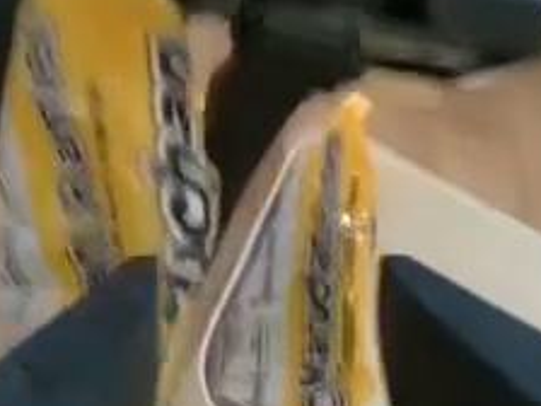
proximity winner point <288, 180> vs point <121, 194> = point <121, 194>
point <163, 76> camera depth (cm) = 13.4
point <240, 192> → point <271, 32> length (cm) = 4.0
measured distance point <288, 180> to point <435, 250> (cm) = 14.6
point <469, 361> depth (cm) = 8.0
deeper of point <271, 32> and point <435, 250> = point <435, 250>
